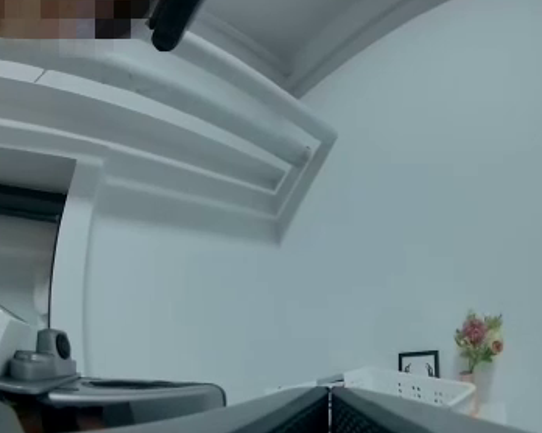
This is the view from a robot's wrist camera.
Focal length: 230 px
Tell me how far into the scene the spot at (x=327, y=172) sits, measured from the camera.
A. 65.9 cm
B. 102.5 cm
B. 102.5 cm
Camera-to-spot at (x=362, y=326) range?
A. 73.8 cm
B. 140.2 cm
A. 73.8 cm
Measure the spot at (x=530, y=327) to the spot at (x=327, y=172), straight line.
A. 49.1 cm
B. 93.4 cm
B. 93.4 cm
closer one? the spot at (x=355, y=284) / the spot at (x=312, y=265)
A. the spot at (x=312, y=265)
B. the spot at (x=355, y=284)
B. the spot at (x=355, y=284)
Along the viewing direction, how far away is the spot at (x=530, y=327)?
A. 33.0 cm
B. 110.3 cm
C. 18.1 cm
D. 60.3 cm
A. 33.0 cm
